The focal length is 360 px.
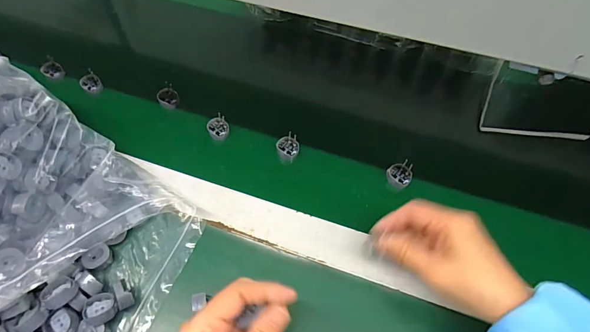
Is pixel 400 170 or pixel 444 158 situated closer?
pixel 400 170

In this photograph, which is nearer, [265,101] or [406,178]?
[406,178]

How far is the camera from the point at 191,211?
15.66 inches

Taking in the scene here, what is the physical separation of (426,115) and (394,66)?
110mm

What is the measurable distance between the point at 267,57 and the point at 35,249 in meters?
0.51

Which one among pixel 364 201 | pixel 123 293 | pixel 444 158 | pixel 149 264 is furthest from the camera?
pixel 444 158

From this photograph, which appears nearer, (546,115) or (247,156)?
(247,156)

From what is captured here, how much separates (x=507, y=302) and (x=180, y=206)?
0.32m

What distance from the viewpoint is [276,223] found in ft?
1.31

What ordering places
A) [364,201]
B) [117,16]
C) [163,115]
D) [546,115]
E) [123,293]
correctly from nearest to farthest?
1. [123,293]
2. [364,201]
3. [163,115]
4. [546,115]
5. [117,16]

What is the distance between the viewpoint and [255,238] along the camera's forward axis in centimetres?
38.8

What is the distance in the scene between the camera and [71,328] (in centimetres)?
31.9

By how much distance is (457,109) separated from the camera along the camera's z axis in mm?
628

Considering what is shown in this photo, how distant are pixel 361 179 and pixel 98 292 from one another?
0.31m

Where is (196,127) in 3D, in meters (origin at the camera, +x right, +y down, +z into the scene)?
(-0.133, -0.052, 0.476)

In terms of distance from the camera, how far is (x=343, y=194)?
438 millimetres

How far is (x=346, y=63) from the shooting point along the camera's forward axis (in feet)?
2.14

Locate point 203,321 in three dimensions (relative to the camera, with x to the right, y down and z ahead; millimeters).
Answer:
(-65, 111, 251)

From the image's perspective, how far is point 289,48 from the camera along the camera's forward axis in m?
0.66

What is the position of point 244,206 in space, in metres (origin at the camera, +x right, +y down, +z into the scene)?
(-0.059, 0.047, 0.414)

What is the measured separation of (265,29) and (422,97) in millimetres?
305

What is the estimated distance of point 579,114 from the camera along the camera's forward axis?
57.5 centimetres

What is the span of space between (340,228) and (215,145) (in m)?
0.20
